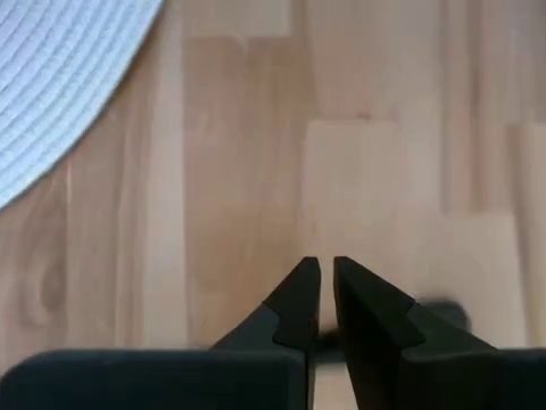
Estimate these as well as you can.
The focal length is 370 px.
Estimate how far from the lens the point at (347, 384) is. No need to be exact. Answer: 14 cm
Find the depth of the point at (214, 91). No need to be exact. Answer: 15 cm
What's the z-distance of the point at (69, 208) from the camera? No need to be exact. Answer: 14 cm
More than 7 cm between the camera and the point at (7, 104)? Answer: yes
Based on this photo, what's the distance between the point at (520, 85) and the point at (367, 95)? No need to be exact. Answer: 7 cm
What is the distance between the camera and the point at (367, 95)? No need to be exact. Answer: 15 cm
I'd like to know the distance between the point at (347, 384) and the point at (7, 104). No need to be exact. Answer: 17 cm
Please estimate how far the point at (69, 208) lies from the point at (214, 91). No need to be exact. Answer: 7 cm
